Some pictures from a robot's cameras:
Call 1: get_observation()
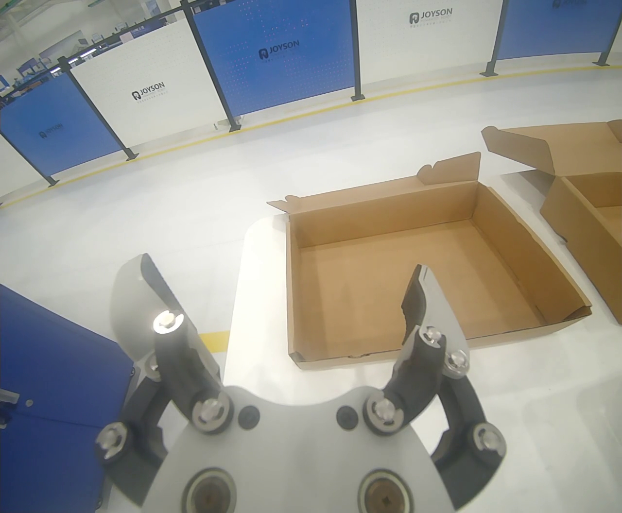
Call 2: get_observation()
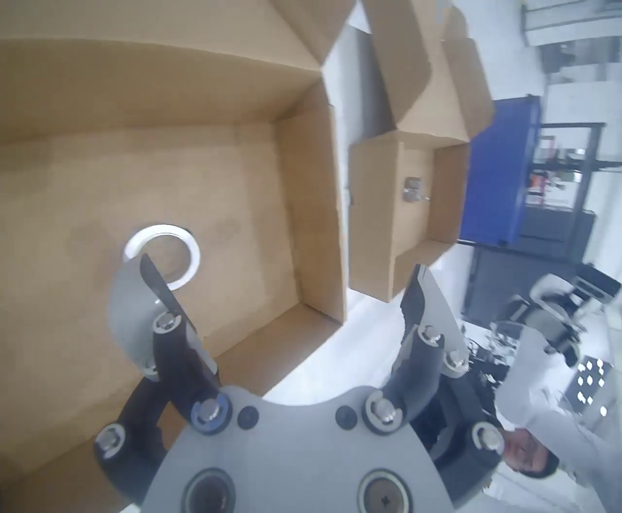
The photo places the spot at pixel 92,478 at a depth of 0.14 m.
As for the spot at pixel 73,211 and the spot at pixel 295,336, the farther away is the spot at pixel 295,336.
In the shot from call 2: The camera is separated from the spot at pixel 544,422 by 0.50 m.
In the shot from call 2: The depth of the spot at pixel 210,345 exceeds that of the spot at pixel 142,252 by 0.05 m.
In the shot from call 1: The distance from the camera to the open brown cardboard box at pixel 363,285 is 0.35 m.
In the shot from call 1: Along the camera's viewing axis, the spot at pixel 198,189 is 2.05 m out.
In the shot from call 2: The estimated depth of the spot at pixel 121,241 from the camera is 0.15 m.
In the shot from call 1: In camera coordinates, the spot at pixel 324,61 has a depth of 2.29 m.
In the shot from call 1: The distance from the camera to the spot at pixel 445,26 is 2.04 m.
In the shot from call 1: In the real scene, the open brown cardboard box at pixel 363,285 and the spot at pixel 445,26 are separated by 3.11 m, point to point.
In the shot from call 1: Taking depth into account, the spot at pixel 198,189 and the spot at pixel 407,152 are 1.76 m apart.
